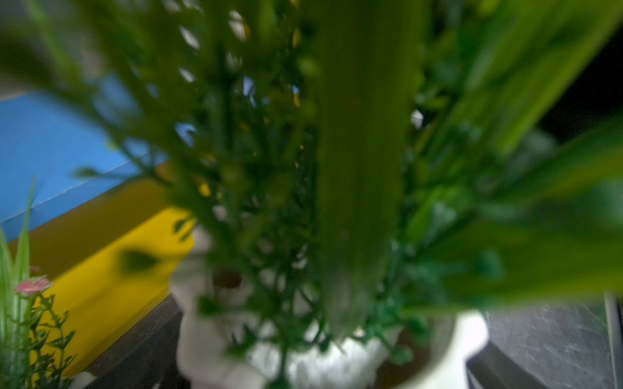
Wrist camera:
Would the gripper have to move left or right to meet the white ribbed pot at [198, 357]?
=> left
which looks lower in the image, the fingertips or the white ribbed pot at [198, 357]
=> the white ribbed pot at [198, 357]
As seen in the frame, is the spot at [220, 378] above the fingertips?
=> no
